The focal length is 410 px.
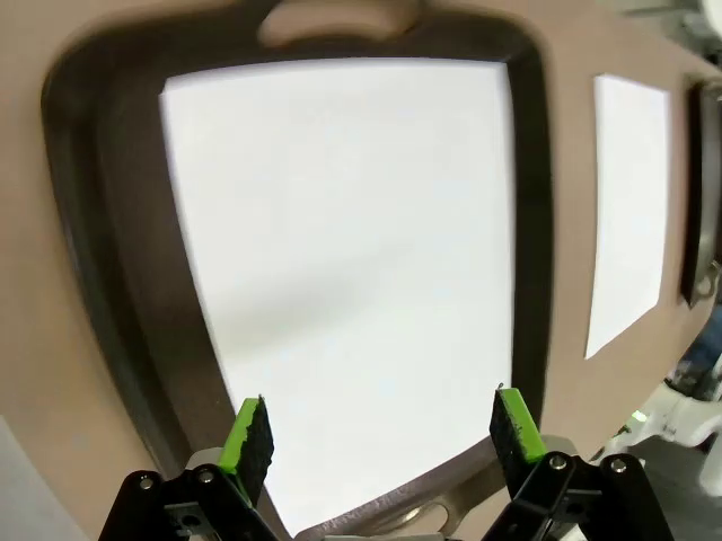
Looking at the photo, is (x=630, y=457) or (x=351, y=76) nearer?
(x=630, y=457)

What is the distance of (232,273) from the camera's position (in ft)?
0.65

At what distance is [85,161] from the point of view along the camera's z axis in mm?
151

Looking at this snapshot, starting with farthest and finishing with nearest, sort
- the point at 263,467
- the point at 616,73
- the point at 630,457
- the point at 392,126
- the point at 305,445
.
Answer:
the point at 616,73, the point at 305,445, the point at 392,126, the point at 263,467, the point at 630,457

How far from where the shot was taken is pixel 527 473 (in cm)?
10.9

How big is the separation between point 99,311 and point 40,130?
3.60 inches

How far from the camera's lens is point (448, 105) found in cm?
23.2

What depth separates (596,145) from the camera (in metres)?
0.33

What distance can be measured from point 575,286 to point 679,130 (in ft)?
1.14

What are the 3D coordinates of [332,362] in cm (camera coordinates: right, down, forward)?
(-1.6, 5.1, 23.9)

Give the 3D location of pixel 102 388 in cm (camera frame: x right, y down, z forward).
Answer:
(-13.8, 6.0, 18.3)

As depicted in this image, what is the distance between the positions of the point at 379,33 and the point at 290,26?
51mm

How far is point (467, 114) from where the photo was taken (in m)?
0.24

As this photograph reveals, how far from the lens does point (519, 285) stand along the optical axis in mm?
302

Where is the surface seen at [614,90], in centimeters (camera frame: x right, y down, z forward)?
(25.6, -18.7, 32.6)

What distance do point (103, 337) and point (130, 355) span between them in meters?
0.02

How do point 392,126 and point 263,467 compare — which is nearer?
point 263,467

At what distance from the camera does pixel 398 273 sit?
24.6 centimetres

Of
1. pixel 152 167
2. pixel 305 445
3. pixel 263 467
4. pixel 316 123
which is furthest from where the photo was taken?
pixel 305 445

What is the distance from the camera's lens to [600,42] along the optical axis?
0.30 metres

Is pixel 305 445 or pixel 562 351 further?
pixel 562 351

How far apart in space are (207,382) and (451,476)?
0.24 meters

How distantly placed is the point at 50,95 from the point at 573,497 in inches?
9.54
